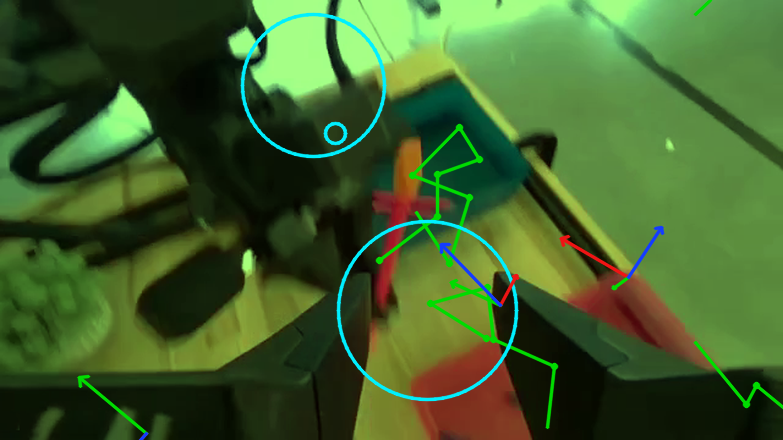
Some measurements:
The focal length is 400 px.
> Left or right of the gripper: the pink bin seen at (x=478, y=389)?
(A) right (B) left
(A) right
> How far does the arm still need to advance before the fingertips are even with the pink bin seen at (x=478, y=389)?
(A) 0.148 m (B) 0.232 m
(B) 0.232 m
